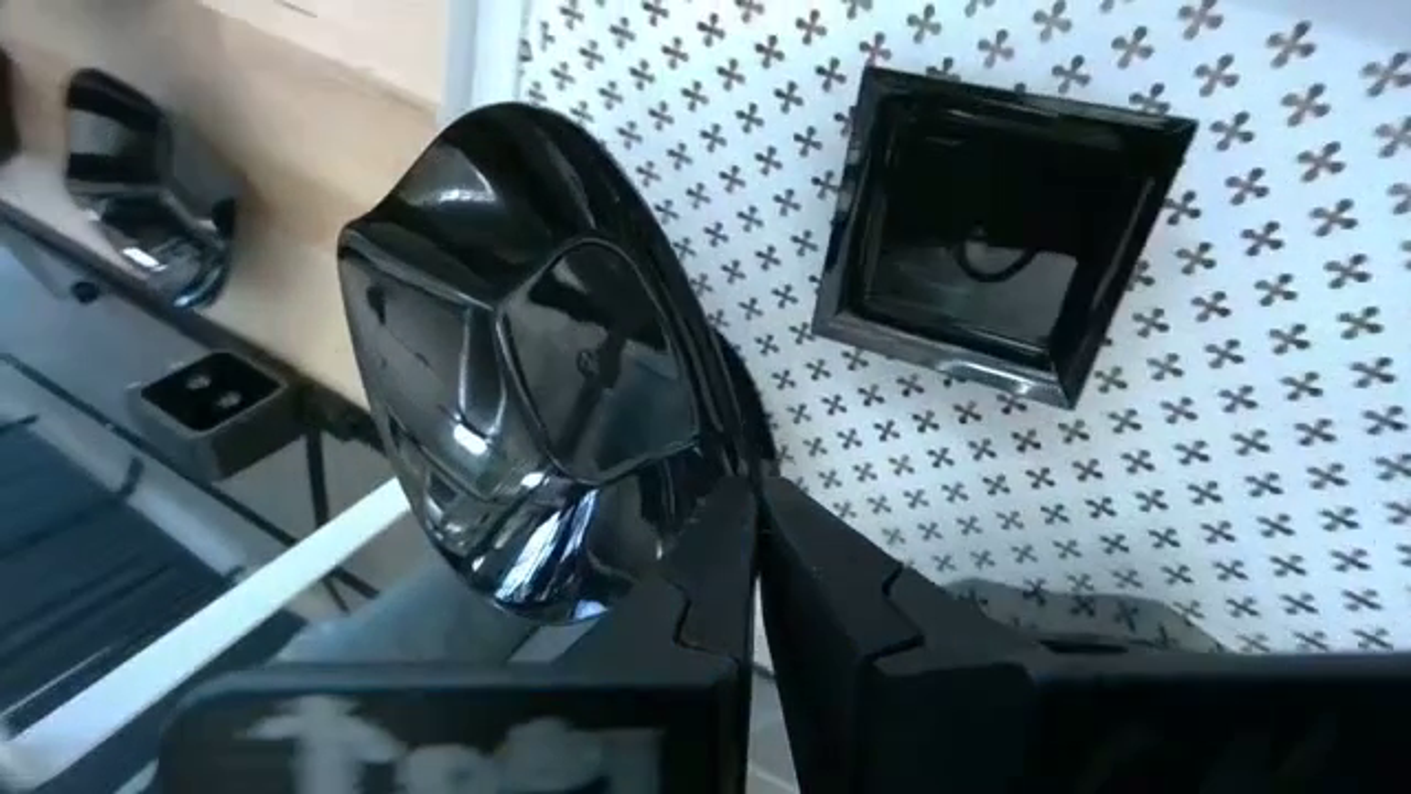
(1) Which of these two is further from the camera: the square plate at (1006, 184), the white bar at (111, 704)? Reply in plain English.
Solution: The farther one is the white bar.
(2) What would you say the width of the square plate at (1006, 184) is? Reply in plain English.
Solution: About 2.4 inches.
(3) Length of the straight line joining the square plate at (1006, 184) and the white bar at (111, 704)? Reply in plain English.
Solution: Somewhere around 9.7 inches.
